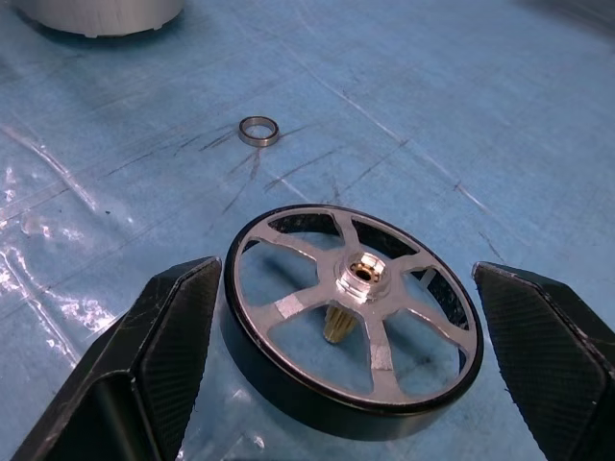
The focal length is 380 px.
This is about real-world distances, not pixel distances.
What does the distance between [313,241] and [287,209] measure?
0.019 m

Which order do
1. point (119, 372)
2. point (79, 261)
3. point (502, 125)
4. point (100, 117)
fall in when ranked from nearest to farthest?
point (119, 372) → point (79, 261) → point (100, 117) → point (502, 125)

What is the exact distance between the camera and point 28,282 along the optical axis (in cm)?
12.9

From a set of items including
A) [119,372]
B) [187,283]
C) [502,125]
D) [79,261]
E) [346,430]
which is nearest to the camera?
[119,372]

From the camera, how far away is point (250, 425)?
0.113m

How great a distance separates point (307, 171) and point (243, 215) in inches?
1.64

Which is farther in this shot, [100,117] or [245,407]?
[100,117]

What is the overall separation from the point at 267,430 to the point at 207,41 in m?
0.218

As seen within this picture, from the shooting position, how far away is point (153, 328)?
6.7cm

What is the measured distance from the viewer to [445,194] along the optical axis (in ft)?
0.611

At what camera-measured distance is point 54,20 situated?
19.7 centimetres

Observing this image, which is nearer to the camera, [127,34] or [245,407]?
[245,407]

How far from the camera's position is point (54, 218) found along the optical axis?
0.475ft

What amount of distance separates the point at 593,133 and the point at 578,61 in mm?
91

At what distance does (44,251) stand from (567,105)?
1.015 ft

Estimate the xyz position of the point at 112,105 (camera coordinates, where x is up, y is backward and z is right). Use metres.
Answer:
(0.063, -0.187, -0.095)

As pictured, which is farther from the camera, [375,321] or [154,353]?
[375,321]

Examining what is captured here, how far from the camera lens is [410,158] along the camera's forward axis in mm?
198

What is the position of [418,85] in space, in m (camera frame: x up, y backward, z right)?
(0.092, -0.239, 0.073)

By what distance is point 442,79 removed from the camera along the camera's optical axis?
24.8 centimetres

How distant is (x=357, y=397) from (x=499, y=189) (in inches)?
5.76

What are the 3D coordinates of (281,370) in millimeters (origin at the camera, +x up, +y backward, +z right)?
(-35, -96, -6)

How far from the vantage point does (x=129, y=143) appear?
17.4cm
